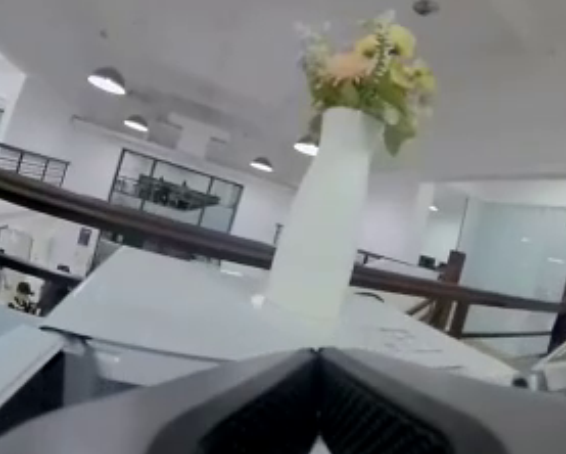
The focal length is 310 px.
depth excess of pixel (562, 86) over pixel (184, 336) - 2.03 metres
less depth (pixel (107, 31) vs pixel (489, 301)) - pixel (489, 301)
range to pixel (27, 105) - 4.04 metres
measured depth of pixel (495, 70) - 2.79 metres
